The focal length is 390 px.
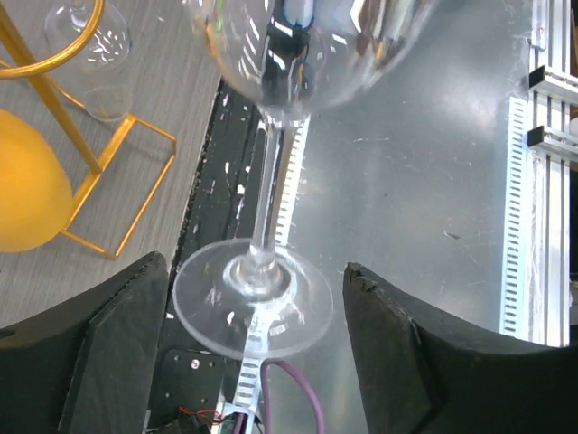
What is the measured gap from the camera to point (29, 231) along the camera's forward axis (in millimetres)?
239

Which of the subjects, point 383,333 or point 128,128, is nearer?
point 383,333

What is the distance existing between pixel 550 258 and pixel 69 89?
2.418 ft

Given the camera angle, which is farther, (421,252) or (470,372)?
(421,252)

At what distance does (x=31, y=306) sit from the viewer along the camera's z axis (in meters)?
0.404

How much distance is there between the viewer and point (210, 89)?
0.517 metres

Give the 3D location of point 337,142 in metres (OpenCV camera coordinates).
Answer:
(0.067, -0.105, 0.558)

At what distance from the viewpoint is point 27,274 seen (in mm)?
409

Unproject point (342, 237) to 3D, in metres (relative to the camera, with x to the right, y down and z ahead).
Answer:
(0.071, 0.027, 0.531)

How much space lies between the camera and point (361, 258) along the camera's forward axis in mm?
534

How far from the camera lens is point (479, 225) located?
60.5cm

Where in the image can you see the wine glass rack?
(48,95)

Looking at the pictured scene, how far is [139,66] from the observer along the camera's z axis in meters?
0.493

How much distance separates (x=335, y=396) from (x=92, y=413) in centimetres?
45.6

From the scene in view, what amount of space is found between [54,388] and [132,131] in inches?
18.04

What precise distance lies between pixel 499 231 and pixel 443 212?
102mm

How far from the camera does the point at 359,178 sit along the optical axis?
0.557 m
